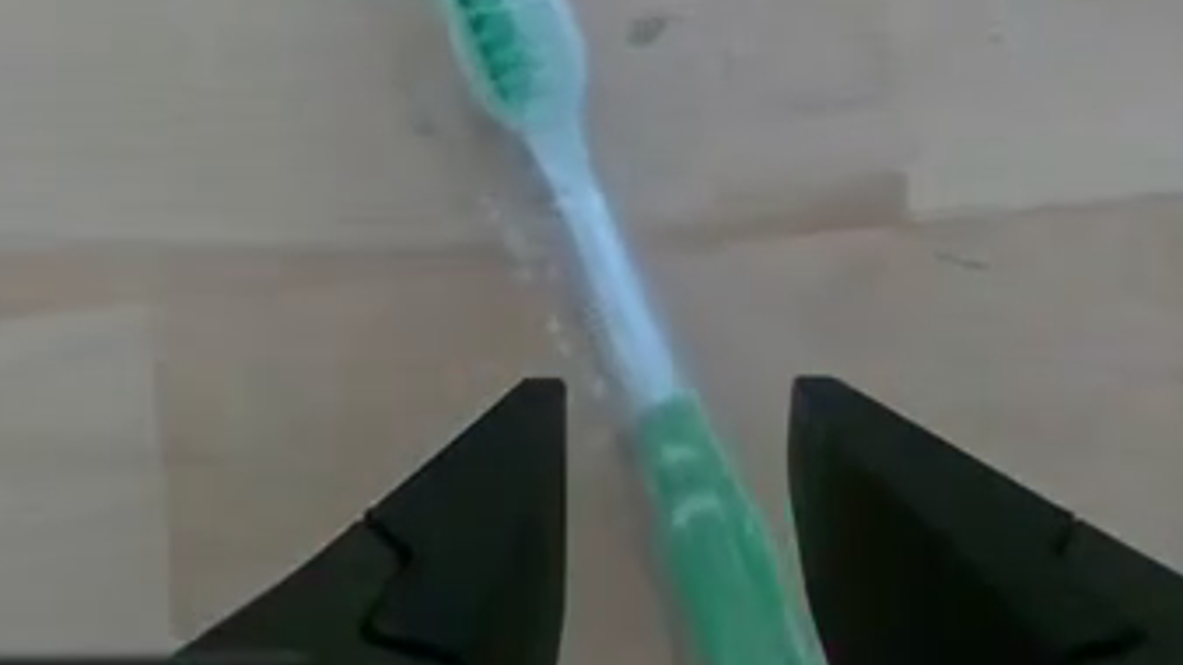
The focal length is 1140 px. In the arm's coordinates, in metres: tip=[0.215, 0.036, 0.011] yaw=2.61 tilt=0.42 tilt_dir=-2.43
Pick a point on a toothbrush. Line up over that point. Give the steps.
Toothbrush: pixel (516, 43)
Spot straight below the gripper: (636, 395)
Error right in the picture ≈ -0.013 m
Error up in the picture ≈ 0.040 m
Picture right, in the arm's axes = (cos(yaw), sin(yaw)) = (cos(2.61), sin(2.61)) = (-0.862, 0.507)
Picture up, in the arm's axes = (-sin(yaw), cos(yaw)) = (-0.507, -0.862)
Move = error right × picture right + error up × picture up = -0.013 × (-0.862, 0.507) + 0.040 × (-0.507, -0.862) = (-0.009, -0.041) m
Target = tip + move = (0.215, 0.036) + (-0.009, -0.041) = (0.206, -0.005) m
Length of the move = √((-0.009)² + (-0.041)²) = 0.042 m
Already lined up (within 0.02 m)? 0.042 ≥ 0.02, so no
